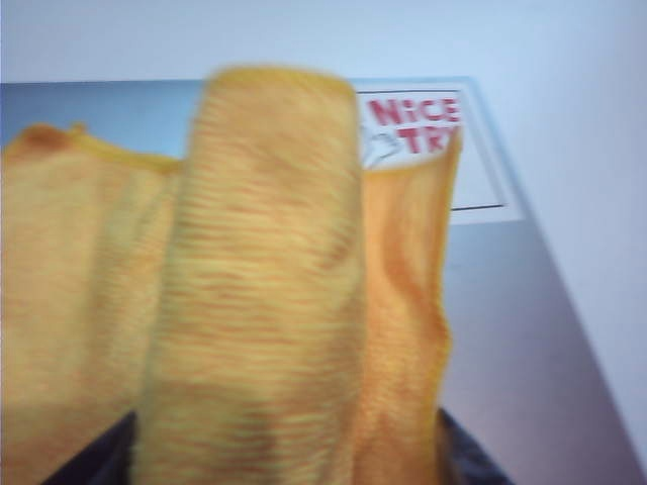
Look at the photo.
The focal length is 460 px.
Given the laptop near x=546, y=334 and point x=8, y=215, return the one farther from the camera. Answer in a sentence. From the camera's viewpoint, the farther of the laptop near x=546, y=334 and point x=8, y=215 is the laptop near x=546, y=334.
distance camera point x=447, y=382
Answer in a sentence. The camera is separated from point x=447, y=382 by 0.171 m.
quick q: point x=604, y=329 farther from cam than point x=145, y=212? yes
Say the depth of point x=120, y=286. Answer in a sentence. The estimated depth of point x=120, y=286 from the camera is 0.153 m.
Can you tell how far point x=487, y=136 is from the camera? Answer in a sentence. Point x=487, y=136 has a depth from the camera of 0.237 m.
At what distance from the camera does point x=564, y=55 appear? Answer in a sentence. The depth of point x=564, y=55 is 0.314 m.
